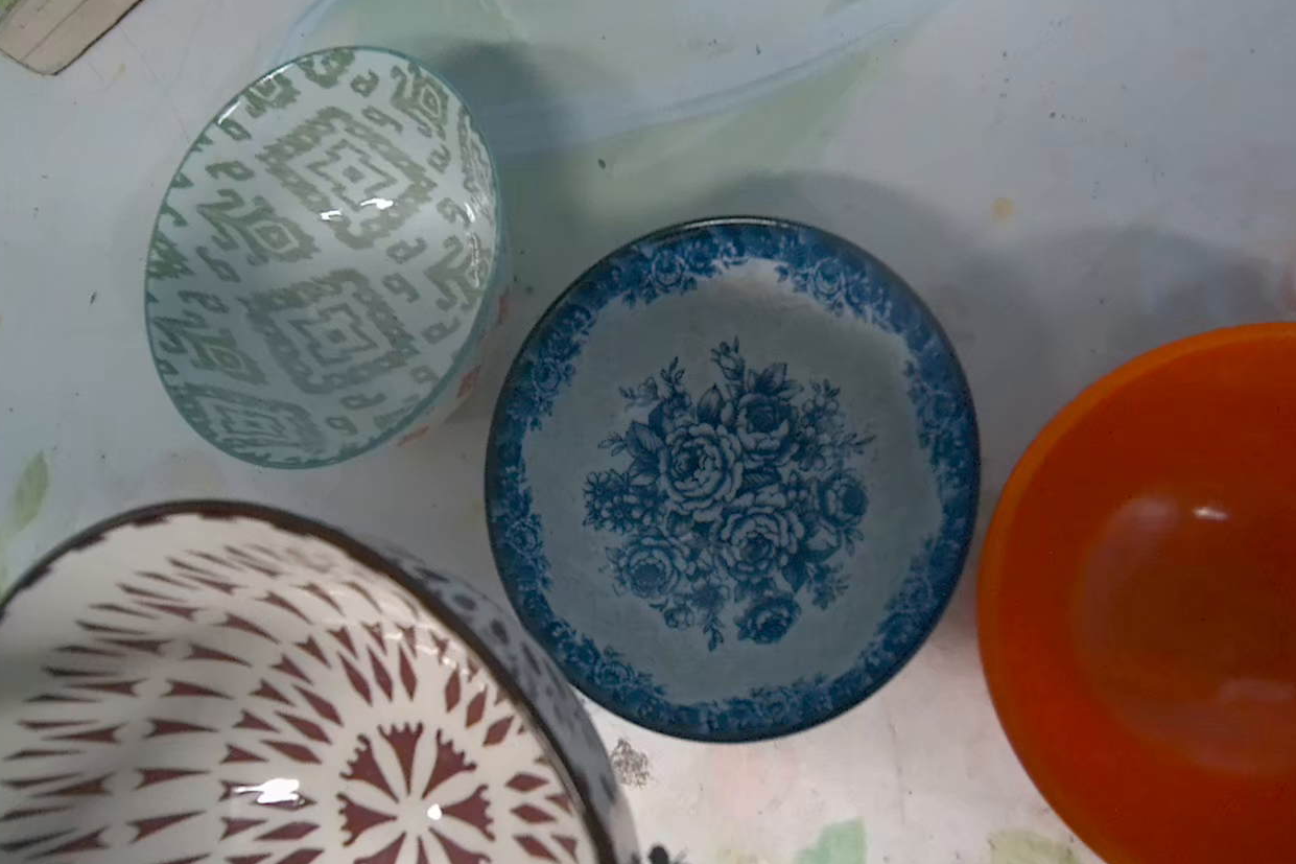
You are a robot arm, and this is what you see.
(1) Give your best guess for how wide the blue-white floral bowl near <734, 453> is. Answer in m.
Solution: 0.115 meters
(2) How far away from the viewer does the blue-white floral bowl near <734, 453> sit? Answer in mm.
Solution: 212 millimeters
